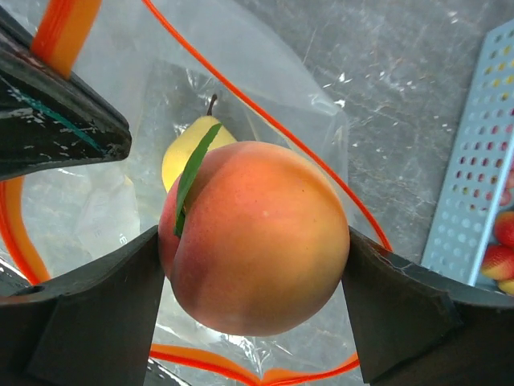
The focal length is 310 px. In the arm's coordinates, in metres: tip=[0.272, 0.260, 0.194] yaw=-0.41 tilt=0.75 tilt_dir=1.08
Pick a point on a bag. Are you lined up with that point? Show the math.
Bag: pixel (159, 80)
Spot straight below the gripper: (253, 229)
Gap right in the picture ≈ -0.079 m
Gap up in the picture ≈ 0.103 m
Picture right, in the arm's axes = (cos(yaw), sin(yaw)) = (cos(-0.41), sin(-0.41)) = (0.917, -0.399)
Picture up, in the arm's axes = (-sin(yaw), cos(yaw)) = (0.399, 0.917)
Move = gap right * picture right + gap up * picture up = -0.079 * (0.917, -0.399) + 0.103 * (0.399, 0.917) = (-0.031, 0.126) m
New position = tip + move = (0.272, 0.260) + (-0.031, 0.126) = (0.241, 0.386) m
Distance to move = sqrt((-0.031)^2 + 0.126^2) = 0.130 m
Lined up (within 0.02 m)? 0.130 >= 0.02, so no
